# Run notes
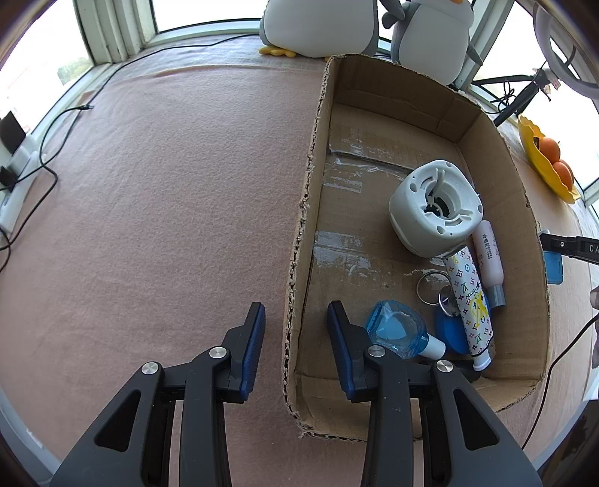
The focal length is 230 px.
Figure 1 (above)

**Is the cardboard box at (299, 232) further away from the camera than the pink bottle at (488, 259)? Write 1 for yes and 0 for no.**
0

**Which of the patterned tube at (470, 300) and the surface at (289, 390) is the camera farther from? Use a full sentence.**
Looking at the patterned tube at (470, 300) and the surface at (289, 390), the one further back is the patterned tube at (470, 300).

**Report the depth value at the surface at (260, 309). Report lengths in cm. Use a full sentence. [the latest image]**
As far as I can tell, the surface at (260, 309) is 11.3 centimetres from the camera.

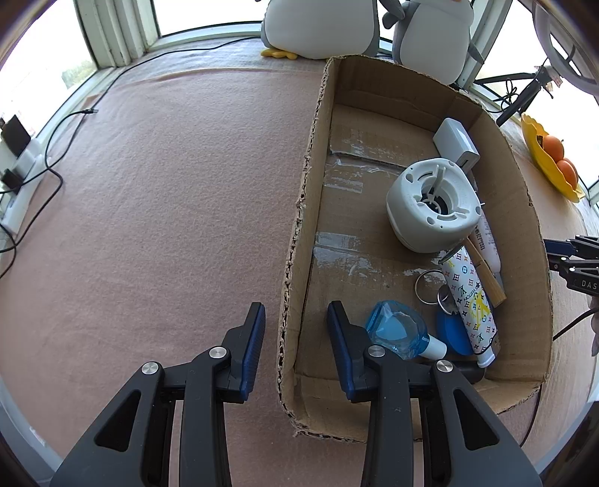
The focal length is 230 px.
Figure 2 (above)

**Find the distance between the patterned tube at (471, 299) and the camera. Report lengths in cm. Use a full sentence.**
As far as I can tell, the patterned tube at (471, 299) is 10.3 centimetres from the camera.

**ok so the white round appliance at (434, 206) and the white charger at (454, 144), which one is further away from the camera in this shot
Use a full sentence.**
Looking at the white round appliance at (434, 206) and the white charger at (454, 144), the one further back is the white charger.

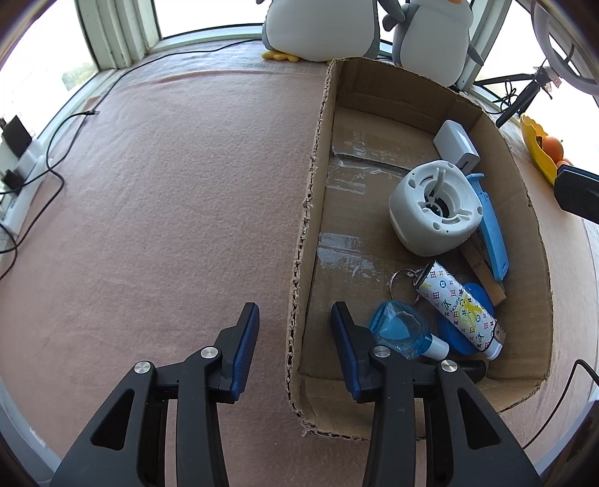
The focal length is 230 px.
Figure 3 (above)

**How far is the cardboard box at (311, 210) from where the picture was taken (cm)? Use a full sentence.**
The cardboard box at (311, 210) has a depth from the camera of 8.8 centimetres.

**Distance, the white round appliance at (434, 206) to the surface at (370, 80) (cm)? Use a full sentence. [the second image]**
In the real scene, the white round appliance at (434, 206) and the surface at (370, 80) are separated by 14.6 centimetres, point to point.

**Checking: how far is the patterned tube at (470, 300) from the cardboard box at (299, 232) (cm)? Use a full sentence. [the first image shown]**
The segment joining the patterned tube at (470, 300) and the cardboard box at (299, 232) has a length of 10.9 centimetres.

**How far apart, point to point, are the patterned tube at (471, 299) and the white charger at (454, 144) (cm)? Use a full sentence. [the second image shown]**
The patterned tube at (471, 299) and the white charger at (454, 144) sit about 13.8 centimetres from each other.

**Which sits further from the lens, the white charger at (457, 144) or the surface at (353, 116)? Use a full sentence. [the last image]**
Of the surface at (353, 116) and the white charger at (457, 144), the one farther from the camera is the surface at (353, 116).

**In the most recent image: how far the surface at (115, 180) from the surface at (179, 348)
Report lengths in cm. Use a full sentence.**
A string stretched from the surface at (115, 180) to the surface at (179, 348) would measure 17.0 centimetres.

